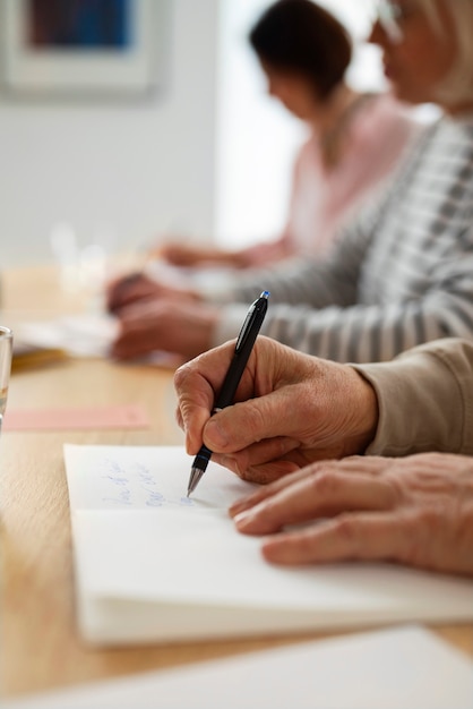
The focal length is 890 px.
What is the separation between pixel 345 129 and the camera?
7.73 feet

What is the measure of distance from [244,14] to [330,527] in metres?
3.73

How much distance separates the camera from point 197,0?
148 inches

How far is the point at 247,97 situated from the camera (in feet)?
13.0

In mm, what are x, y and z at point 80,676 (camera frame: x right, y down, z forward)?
(-73, 151, 417)

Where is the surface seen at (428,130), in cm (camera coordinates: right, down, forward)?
(33, -39, 154)

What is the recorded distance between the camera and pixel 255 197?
4059 millimetres

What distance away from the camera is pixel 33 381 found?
112 centimetres

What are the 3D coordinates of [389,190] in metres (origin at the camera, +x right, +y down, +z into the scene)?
(0.28, -0.30, 1.61)

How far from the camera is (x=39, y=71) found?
381 cm

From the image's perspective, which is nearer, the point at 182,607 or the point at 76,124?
the point at 182,607

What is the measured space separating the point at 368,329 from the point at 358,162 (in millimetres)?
1352

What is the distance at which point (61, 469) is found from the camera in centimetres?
73

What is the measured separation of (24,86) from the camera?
12.5 ft

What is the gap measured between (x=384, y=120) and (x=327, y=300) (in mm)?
783

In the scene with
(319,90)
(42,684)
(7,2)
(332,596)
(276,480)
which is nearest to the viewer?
(42,684)

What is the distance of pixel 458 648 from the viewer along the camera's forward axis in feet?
1.51

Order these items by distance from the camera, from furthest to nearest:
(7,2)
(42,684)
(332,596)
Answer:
(7,2)
(332,596)
(42,684)

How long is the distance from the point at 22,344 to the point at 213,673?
863mm

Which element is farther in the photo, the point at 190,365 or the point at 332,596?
the point at 190,365

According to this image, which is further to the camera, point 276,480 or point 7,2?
point 7,2

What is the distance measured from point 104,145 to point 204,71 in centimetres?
54

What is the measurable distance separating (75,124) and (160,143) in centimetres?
37
